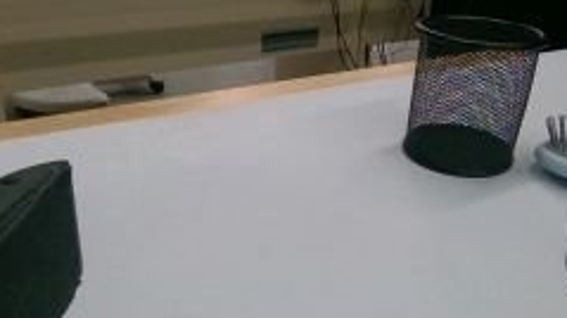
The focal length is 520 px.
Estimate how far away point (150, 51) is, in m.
1.504
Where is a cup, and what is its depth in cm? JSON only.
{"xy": [480, 51], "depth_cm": 33.0}
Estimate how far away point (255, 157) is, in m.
0.394
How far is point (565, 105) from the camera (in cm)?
50.4
